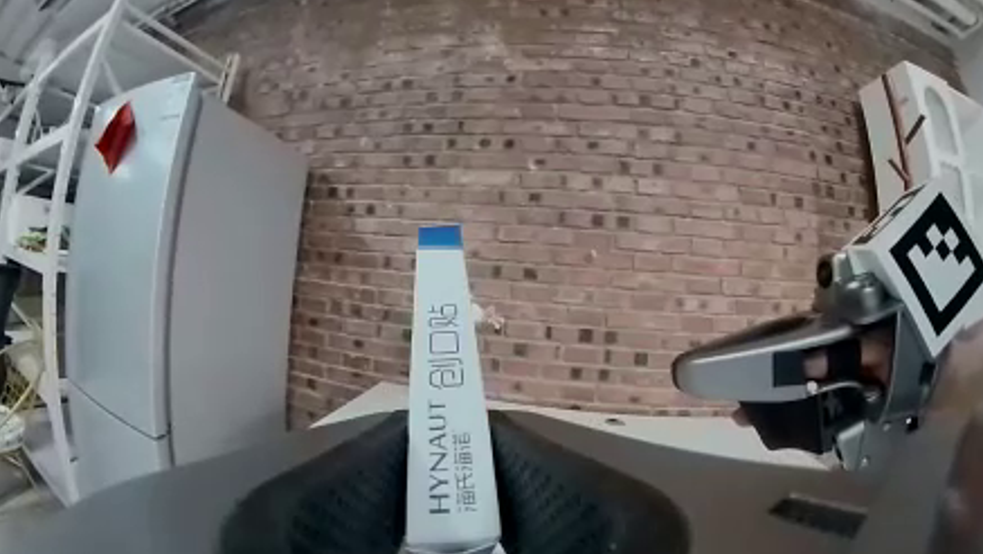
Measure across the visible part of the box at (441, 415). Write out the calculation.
Physical span ≈ 2.4 cm
Edges: (408, 415), (487, 415)
Apparent span = 487 − 408 = 79 px
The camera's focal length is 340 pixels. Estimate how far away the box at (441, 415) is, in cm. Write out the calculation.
Distance from the camera = focal length × physical span ÷ apparent span = 340 × 2.4 ÷ 79 = 10.3 cm
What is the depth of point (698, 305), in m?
0.910
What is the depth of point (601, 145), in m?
1.013
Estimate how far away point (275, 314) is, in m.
1.038
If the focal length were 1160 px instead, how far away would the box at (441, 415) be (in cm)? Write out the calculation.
Distance from the camera = focal length × physical span ÷ apparent span = 1160 × 2.4 ÷ 79 = 35.2 cm
